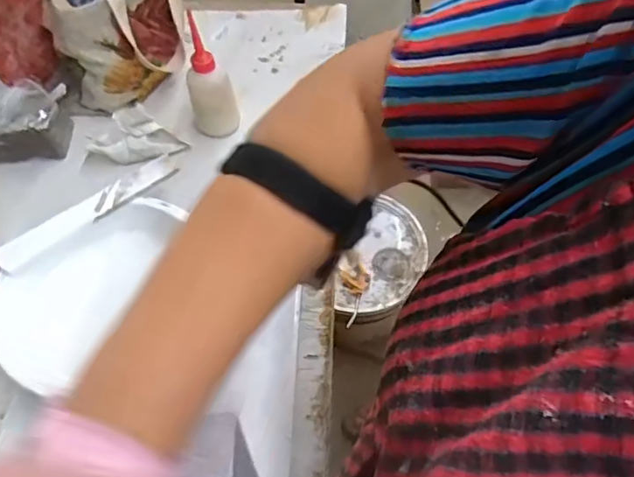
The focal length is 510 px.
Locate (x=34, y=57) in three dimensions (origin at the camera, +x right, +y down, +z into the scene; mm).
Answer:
(-396, -258, 780)

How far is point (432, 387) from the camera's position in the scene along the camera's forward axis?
0.703ft

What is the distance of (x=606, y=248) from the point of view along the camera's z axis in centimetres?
16.5

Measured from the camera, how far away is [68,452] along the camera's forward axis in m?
0.21

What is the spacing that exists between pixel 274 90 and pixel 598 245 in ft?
2.29

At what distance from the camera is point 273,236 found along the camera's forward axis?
9.88 inches

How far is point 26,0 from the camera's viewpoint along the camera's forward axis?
29.24 inches

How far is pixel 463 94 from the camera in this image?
21.2 centimetres

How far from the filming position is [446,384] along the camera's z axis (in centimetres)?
20.9

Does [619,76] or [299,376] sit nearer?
[619,76]

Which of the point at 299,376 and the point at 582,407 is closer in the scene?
the point at 582,407

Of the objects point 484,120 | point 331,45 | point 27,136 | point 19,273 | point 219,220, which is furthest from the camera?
point 331,45

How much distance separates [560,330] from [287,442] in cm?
42.5

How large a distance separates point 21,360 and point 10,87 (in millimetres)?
407

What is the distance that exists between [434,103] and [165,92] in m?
0.68

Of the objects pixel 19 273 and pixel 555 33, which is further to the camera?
pixel 19 273

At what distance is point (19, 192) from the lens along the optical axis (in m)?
0.77

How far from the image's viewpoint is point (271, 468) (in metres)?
0.53

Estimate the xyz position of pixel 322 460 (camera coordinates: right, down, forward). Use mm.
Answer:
(8, 232, 531)

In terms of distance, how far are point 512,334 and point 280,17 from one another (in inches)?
33.38

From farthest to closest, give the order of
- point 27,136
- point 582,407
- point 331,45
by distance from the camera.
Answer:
point 331,45, point 27,136, point 582,407

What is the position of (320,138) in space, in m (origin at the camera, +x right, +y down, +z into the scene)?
(0.003, -0.051, 0.265)

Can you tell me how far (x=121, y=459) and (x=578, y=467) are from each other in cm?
17.7
